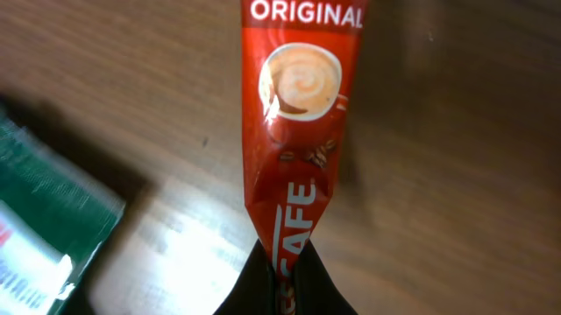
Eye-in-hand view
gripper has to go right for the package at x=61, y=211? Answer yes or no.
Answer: no
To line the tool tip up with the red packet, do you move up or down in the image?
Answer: up
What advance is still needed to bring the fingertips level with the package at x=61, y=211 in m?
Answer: 0.050 m
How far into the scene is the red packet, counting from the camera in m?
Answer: 0.056 m
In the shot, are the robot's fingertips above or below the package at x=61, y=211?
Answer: below
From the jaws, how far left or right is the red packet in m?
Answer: right: 0.005 m
